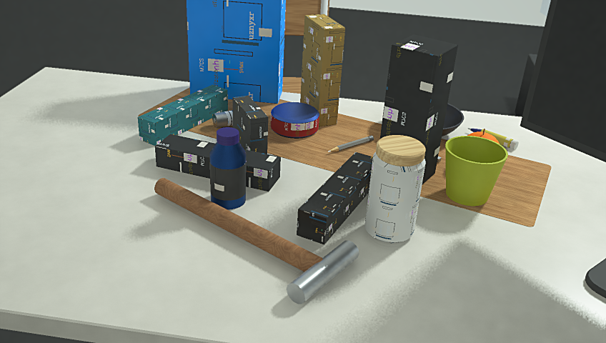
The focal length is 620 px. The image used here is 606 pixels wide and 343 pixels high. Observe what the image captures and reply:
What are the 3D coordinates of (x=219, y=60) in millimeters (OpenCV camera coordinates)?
(-158, -208, 1171)

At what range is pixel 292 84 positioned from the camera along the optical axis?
2585 millimetres

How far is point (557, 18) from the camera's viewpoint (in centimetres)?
78.0

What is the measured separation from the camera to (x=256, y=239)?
784 mm

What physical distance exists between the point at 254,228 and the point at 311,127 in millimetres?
327

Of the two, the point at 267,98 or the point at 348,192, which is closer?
the point at 348,192

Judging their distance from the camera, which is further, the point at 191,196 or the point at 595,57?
the point at 191,196

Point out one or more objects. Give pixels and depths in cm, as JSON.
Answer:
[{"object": "box", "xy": [182, 114], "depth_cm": 105.6}, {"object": "can", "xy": [294, 120], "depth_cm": 105.8}]

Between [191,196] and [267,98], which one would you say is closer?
[191,196]

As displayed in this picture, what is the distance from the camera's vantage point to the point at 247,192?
36.00 inches

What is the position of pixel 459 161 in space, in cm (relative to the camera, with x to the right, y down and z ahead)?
(22.0, -1.5, 87.6)

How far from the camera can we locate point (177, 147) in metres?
0.948

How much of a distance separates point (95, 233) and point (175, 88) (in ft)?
1.633

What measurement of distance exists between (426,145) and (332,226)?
20.3cm

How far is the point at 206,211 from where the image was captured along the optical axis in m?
0.829

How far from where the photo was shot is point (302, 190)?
3.044ft

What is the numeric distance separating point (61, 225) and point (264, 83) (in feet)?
1.637

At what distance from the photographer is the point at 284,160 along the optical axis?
1006 millimetres
